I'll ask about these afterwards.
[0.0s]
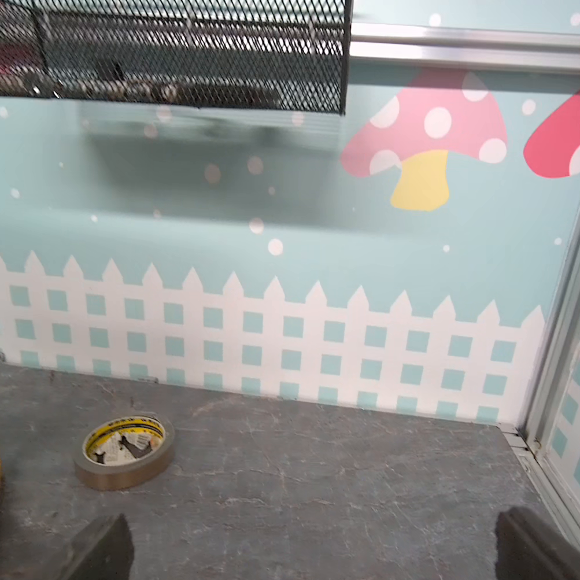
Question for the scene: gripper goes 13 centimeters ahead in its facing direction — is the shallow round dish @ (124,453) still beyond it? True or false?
True.
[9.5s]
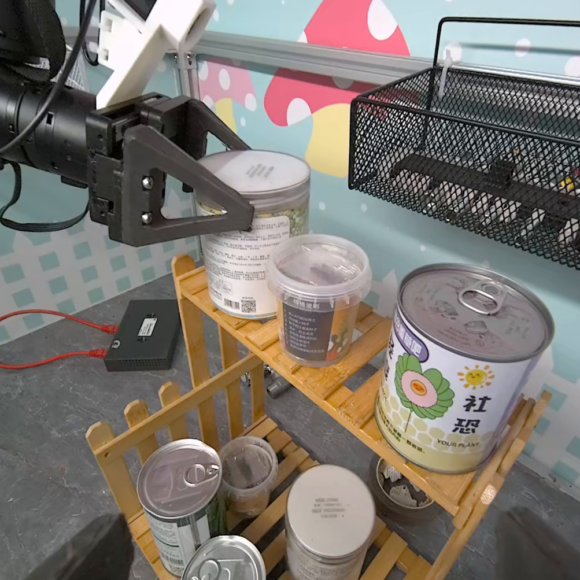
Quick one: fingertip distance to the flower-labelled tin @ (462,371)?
Roughly 11.0 centimeters.
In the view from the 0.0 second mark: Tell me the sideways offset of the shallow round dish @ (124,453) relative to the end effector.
20.3 centimeters left.
